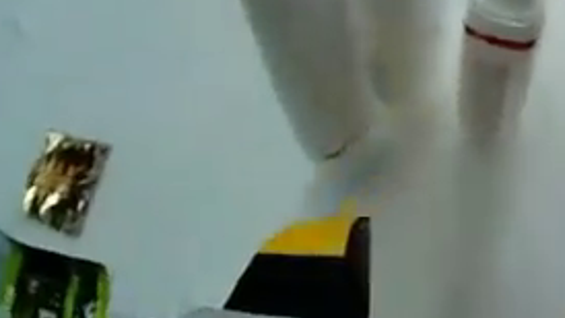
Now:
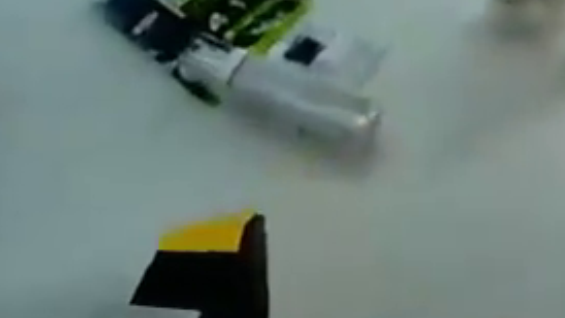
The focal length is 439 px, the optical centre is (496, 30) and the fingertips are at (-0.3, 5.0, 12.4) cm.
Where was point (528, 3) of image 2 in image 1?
[365, 130]
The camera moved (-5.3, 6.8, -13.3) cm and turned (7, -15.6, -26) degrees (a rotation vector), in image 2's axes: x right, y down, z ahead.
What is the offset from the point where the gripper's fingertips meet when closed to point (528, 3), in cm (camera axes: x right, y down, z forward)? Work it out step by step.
Same point in image 1: (365, 130)
Lens distortion: small
Without the rotation = (365, 130) rotated by (-7, 15.6, 26) degrees = (442, 139)
Shift in y = 139 − 3 = 136 px
Pixels from centre = 139 − 30 = 109 px
Depth = (focal length × move down − pixels from centre × move ahead) / shift = (439 × 6.8 − 109 × (-13.3)) / 136 = (2985.2 − (-1449.7)) / 136 = 4434.9 / 136 = 32.6 cm
Right of the camera = (x − centre x) × depth / focal length = (528 − 496) × 32.6 / 439 = 2.4 cm
Down from the camera = (y − centre y) × depth / focal length = (3 − 30) × 32.6 / 439 = -2.0 cm
Offset = (right, down, depth) − fingertips = (2.4, -2.0, 32.6) − (-0.3, 5.0, 12.4) = (2.7, -7.0, 20.2) cm
Would closing now pinch that exact spot? no
